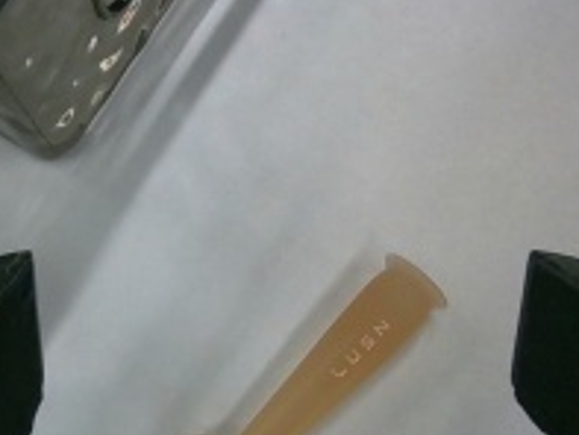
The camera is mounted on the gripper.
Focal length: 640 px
[INFO] distant one of the spot at pixel x=562, y=236, the spot at pixel x=551, y=345: the spot at pixel x=562, y=236
[INFO] the spot at pixel x=357, y=230 camera range: 192 mm
[INFO] distance from camera to the amber plastic spoon located at x=307, y=398: 174 mm
[INFO] the spot at pixel x=327, y=133 ↔ the amber plastic spoon located at x=307, y=398 distance: 79 mm
[INFO] viewer distance to the spot at pixel x=4, y=233: 181 mm
